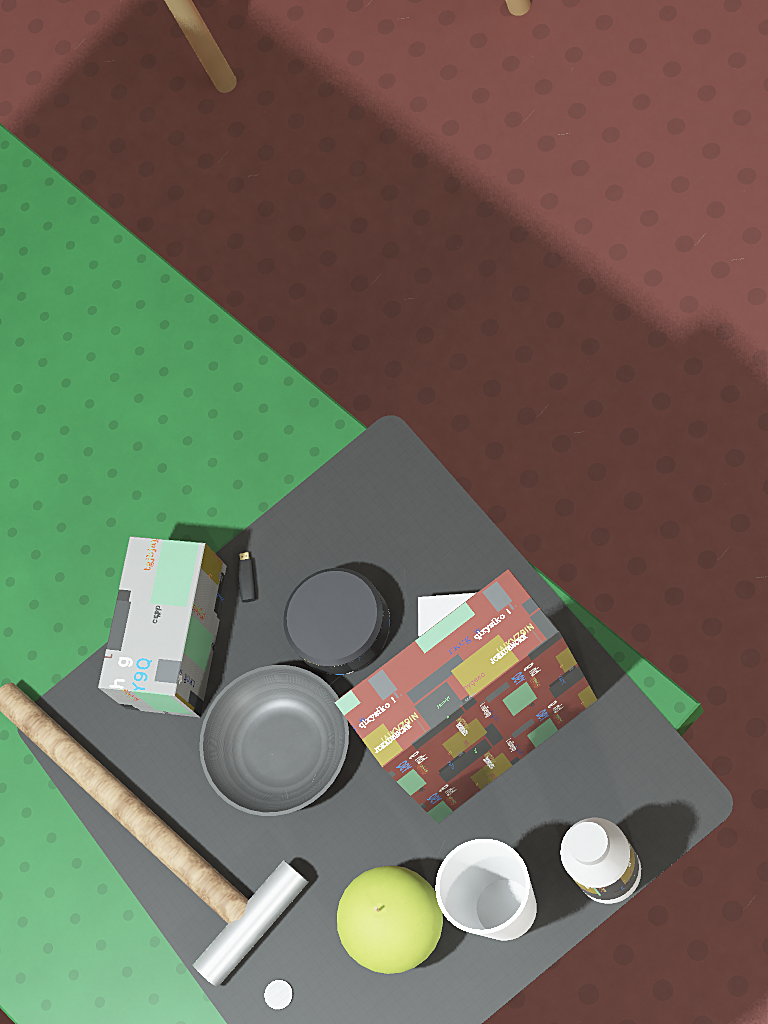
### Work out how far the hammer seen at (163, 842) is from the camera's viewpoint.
approx. 1.87 m

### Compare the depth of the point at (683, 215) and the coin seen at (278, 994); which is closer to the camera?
the coin seen at (278, 994)

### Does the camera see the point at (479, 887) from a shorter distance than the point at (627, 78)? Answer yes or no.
yes

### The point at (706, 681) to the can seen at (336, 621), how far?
approx. 0.72 m

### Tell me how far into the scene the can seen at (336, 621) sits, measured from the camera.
approx. 1.89 m

